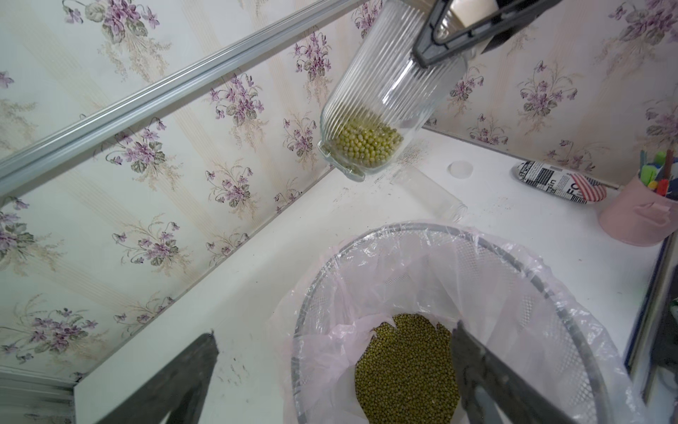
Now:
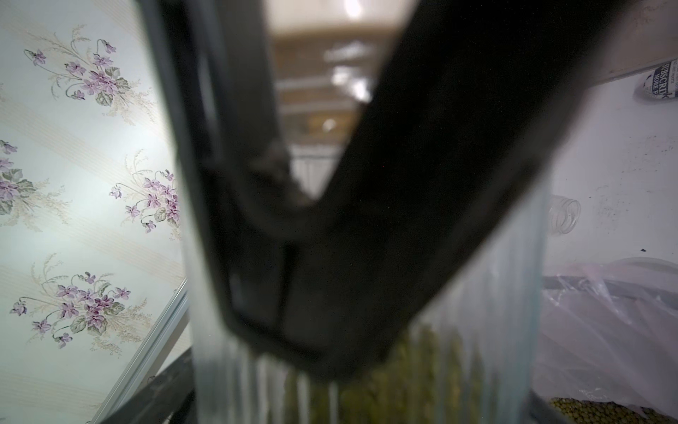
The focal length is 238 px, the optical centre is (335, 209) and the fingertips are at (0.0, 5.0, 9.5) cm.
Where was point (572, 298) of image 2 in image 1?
[461, 243]
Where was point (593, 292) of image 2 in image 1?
[472, 240]
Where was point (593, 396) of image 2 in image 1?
[423, 310]
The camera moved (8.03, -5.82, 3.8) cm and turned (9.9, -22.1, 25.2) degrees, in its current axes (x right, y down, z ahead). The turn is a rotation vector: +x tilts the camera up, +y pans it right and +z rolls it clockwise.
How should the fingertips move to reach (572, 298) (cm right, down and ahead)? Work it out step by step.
Match in image 1: (461, 243)
Lens distortion: small
Without the rotation = (461, 243) rotated by (-9.9, 22.1, -25.2) degrees = (637, 199)
Disparity in y = 199 - 298 = -99 px
Pixels from centre = 199 - 209 = -10 px
Depth = (focal length * move down - pixels from centre * move ahead) / disparity = (238 * (-5.82) - (-10) * 3.8) / (-99) = (-1385.16 - (-38)) / (-99) = -1347.16 / (-99) = 13.6 cm
Right of the camera ~ 13.6 cm
Down from the camera ~ 4.8 cm
From the fingertips = (right, down, depth) - fingertips = (13.6, 4.8, 13.6) - (0.0, 5.0, 9.5) = (13.6, -0.2, 4.1) cm
Is that point where the fingertips would close? no
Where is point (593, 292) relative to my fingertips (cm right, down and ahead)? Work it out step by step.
Match in image 1: (472, 240)
Lens distortion: small
Without the rotation = (472, 240) rotated by (-9.9, 22.1, -25.2) degrees = (653, 188)
Disparity in y = 188 - 292 = -104 px
Pixels from centre = 188 - 209 = -21 px
Depth = (focal length * move down - pixels from centre * move ahead) / disparity = (238 * (-5.82) - (-21) * 3.8) / (-104) = (-1385.16 - (-79.8)) / (-104) = -1305.36 / (-104) = 12.6 cm
Right of the camera ~ 13.7 cm
Down from the camera ~ 4.2 cm
From the fingertips = (right, down, depth) - fingertips = (13.7, 4.2, 12.6) - (0.0, 5.0, 9.5) = (13.7, -0.8, 3.1) cm
Is that point where the fingertips would close? no
